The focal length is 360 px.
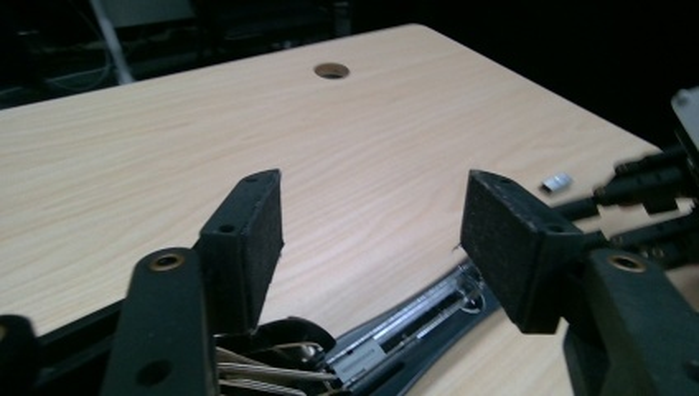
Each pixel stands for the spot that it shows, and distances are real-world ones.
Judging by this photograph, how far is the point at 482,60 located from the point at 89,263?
1.857 feet

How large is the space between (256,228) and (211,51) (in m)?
1.242

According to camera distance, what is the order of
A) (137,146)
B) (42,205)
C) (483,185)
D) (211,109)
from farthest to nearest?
(211,109) → (137,146) → (42,205) → (483,185)

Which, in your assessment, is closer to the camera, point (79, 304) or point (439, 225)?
point (79, 304)

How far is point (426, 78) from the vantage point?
19.83 inches

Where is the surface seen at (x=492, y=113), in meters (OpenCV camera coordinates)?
(0.182, -0.108, 0.455)

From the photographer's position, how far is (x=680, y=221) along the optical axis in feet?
0.720

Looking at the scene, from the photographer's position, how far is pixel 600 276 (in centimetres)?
6.5

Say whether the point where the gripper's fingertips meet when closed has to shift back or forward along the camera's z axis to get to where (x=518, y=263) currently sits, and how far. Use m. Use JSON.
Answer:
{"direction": "back", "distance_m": 0.031}

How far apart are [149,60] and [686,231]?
199.8cm

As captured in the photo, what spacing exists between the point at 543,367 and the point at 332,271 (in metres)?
0.158

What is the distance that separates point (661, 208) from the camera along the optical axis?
249 mm

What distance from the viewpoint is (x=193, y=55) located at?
5.806 ft

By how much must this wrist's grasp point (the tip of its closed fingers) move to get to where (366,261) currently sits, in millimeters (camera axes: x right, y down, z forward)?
(4, 48, 171)

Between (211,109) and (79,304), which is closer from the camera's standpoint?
(79,304)

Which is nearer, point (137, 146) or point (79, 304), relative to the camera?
point (79, 304)

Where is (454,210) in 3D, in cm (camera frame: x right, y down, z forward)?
(9.6, 1.1, 33.0)

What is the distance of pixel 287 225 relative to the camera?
0.302 metres

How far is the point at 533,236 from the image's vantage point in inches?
2.94

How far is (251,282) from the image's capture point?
3.08 inches

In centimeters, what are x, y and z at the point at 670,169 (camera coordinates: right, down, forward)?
(21.6, -2.0, 24.0)

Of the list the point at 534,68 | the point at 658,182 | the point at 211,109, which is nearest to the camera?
the point at 658,182

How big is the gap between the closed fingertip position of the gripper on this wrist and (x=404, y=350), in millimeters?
126

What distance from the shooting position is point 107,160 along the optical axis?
0.337 meters

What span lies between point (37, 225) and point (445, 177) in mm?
356

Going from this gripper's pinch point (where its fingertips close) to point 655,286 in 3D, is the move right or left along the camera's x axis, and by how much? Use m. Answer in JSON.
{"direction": "right", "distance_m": 0.044}

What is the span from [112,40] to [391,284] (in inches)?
63.39
